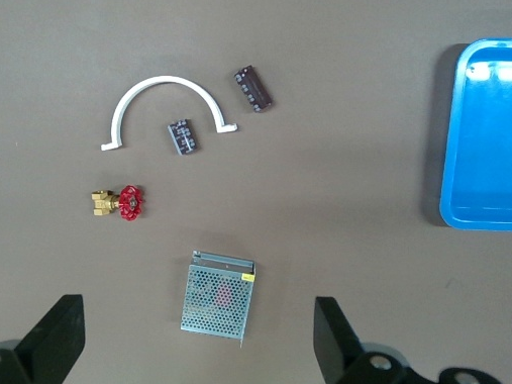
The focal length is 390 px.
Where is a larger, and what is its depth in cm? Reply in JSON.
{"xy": [252, 88], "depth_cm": 54.5}
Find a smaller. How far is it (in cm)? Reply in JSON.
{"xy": [185, 137], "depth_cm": 56.0}
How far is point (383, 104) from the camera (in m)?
0.563
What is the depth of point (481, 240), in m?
0.590
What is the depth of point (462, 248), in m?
0.594
